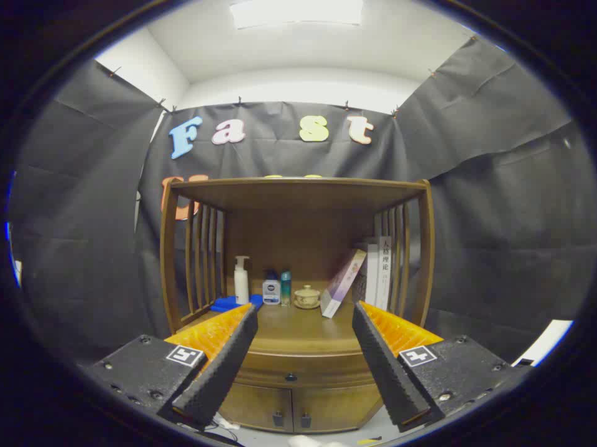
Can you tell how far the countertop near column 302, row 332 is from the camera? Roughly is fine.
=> 44 cm
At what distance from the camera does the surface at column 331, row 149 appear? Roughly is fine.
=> 122 cm
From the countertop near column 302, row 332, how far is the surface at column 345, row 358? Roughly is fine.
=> 16 cm
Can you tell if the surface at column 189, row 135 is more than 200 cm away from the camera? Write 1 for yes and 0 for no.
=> 0
